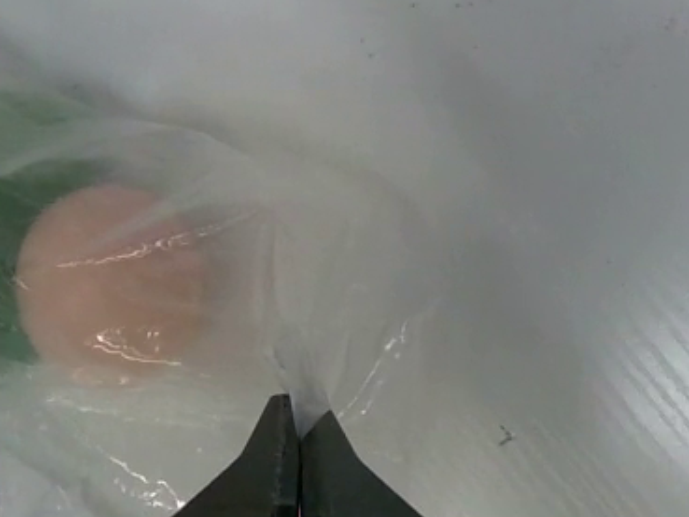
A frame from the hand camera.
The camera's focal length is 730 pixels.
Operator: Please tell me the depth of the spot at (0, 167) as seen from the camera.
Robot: 21.0 cm
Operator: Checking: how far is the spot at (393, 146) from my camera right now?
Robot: 19.5 cm
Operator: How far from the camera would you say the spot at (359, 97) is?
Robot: 19.7 cm
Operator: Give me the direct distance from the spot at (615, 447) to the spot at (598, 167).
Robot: 6.8 cm
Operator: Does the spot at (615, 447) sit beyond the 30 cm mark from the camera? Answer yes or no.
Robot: no
